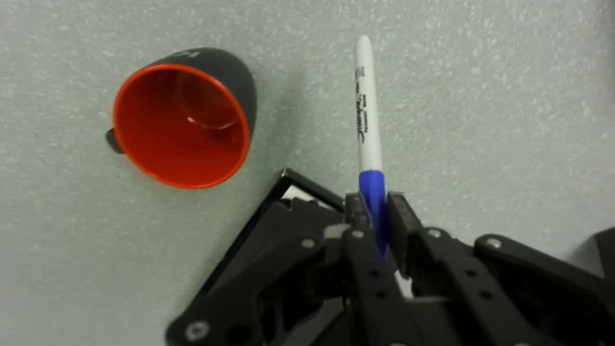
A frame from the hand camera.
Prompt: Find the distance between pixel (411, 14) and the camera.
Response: approx. 10.7 in

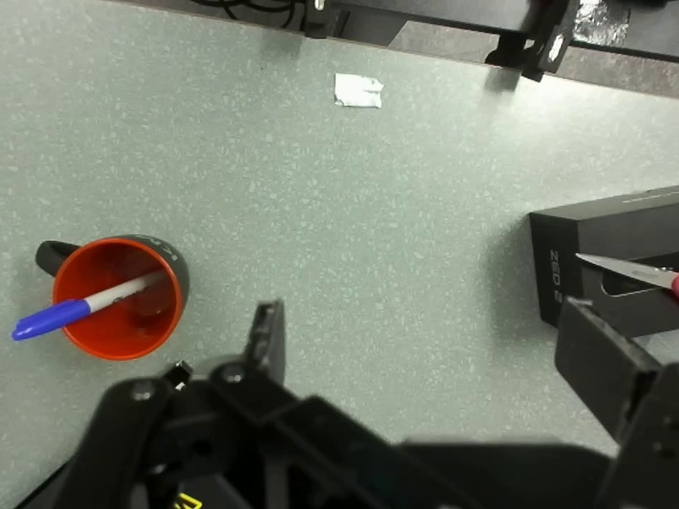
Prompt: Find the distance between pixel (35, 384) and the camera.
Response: approx. 17.8 in

